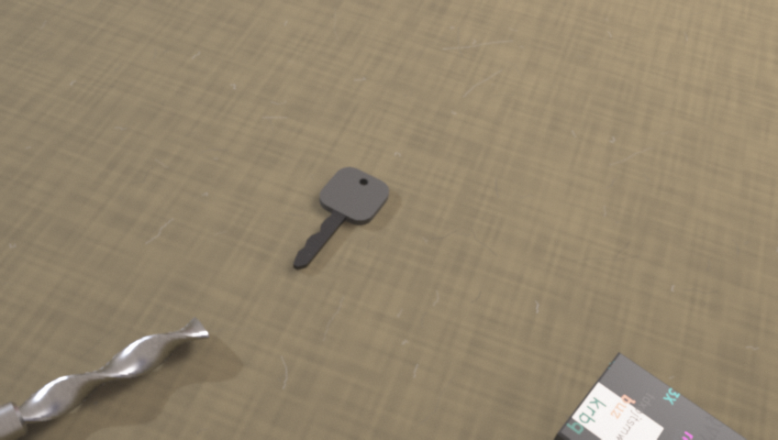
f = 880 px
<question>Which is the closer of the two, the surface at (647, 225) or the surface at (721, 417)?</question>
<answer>It's the surface at (721, 417).</answer>
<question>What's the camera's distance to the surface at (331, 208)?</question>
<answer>Roughly 36.3 cm from the viewpoint.</answer>
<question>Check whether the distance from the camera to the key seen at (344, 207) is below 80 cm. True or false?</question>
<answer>True.</answer>
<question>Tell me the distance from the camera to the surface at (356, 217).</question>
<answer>The camera is 36.0 cm from the surface at (356, 217).</answer>
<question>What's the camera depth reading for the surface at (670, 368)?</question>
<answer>Somewhere near 33.3 cm.</answer>
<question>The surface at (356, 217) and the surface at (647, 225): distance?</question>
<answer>About 12.5 cm apart.</answer>
